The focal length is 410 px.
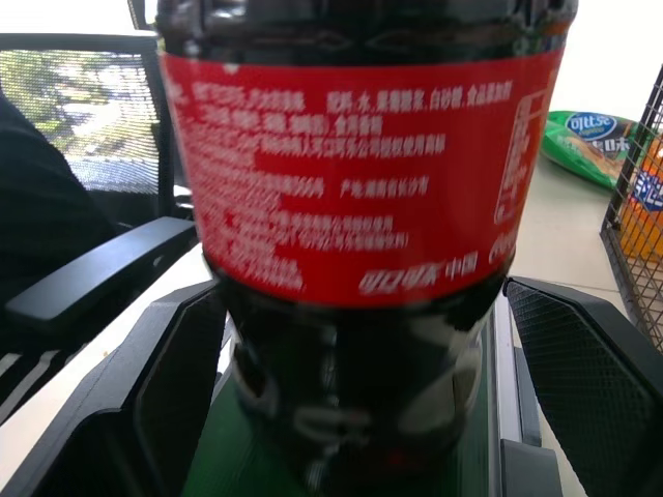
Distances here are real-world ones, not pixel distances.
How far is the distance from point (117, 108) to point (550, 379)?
28.46 inches

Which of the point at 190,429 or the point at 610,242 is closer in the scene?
the point at 190,429

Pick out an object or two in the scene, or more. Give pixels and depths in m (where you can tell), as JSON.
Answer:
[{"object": "bottle", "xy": [351, 208]}, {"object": "office chair", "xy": [92, 268], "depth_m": 0.455}]

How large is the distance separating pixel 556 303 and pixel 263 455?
0.074 m

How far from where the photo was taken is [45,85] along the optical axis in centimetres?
67.9

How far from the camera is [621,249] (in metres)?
0.298

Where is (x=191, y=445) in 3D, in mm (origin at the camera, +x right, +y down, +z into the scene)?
(-24, 34, 72)

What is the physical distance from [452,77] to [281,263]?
3.5cm

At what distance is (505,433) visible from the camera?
4.31 inches

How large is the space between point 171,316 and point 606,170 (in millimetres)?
436

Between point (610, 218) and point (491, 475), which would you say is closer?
point (491, 475)

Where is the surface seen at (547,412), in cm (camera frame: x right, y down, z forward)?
(4.4, 3.3, 8.2)

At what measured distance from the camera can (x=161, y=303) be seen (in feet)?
0.246

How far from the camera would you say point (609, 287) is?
0.275m

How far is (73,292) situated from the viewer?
41.9 cm

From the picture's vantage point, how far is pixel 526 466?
0.322 feet

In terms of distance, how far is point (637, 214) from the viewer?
0.281m
